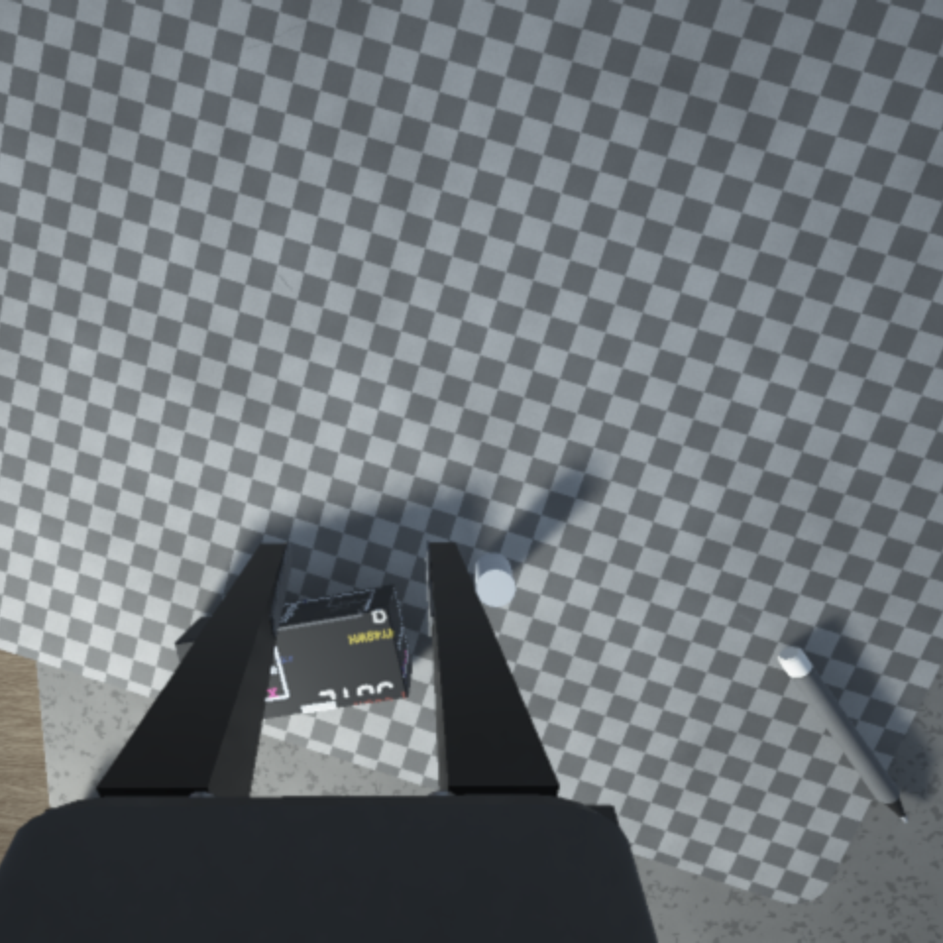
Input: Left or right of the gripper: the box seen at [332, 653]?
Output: Should be left.
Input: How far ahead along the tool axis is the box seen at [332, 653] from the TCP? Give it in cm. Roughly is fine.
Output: Around 4 centimeters to go.
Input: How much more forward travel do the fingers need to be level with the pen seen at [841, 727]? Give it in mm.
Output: I'd say 29 millimeters.
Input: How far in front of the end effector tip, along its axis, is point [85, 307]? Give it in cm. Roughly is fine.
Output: 13 centimeters ahead.
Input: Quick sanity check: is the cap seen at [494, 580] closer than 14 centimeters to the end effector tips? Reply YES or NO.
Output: YES
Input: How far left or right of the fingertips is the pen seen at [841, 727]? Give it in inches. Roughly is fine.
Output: Roughly 8 inches to the right for the pen seen at [841, 727].
